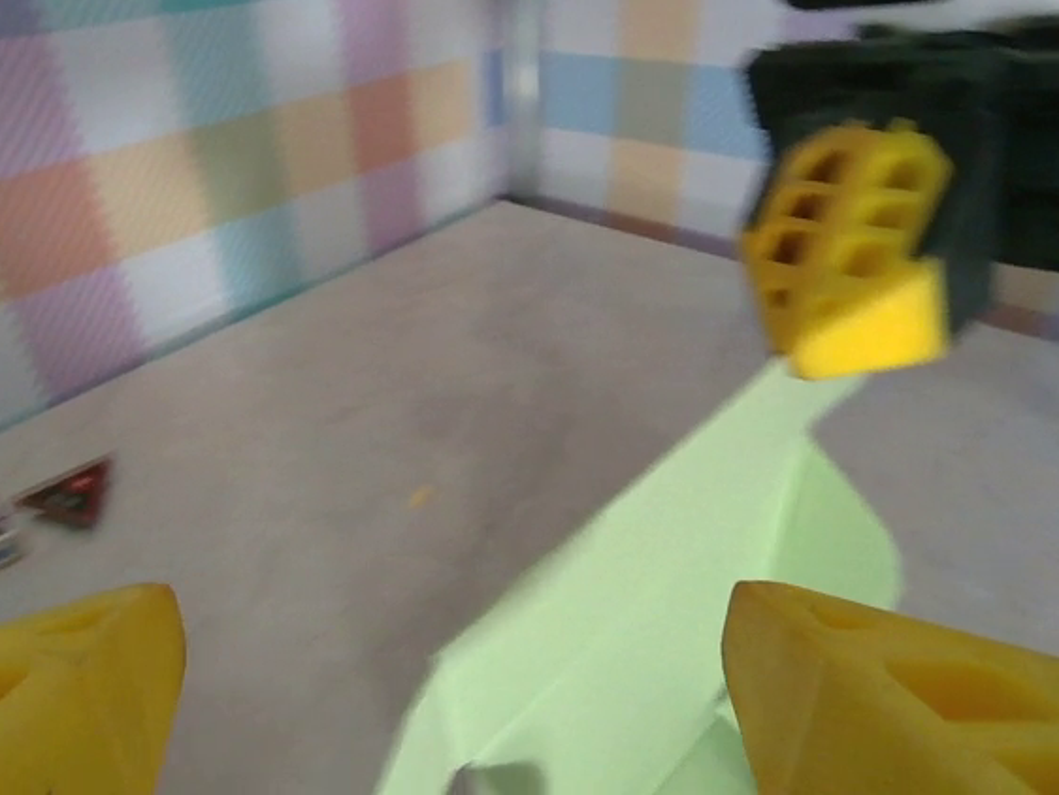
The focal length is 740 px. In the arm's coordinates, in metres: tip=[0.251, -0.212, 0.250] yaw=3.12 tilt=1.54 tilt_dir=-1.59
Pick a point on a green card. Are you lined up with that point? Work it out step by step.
Green card: pixel (664, 626)
Spot straight below the gripper: below the picture
Error right in the picture ≈ 0.052 m
Error up in the picture ≈ 0.073 m
Picture right, in the arm's axes = (cos(yaw), sin(yaw)) = (cos(3.12), sin(3.12)) = (-1.000, 0.022)
Picture up, in the arm's axes = (-sin(yaw), cos(yaw)) = (-0.022, -1.000)
Move = error right × picture right + error up × picture up = 0.052 × (-1.000, 0.022) + 0.073 × (-0.022, -1.000) = (-0.054, -0.072) m
Target = tip + move = (0.251, -0.212) + (-0.054, -0.072) = (0.197, -0.284) m
Length of the move = √((-0.054)² + (-0.072)²) = 0.090 m
Lined up (within 0.02 m)? 0.090 ≥ 0.02, so no
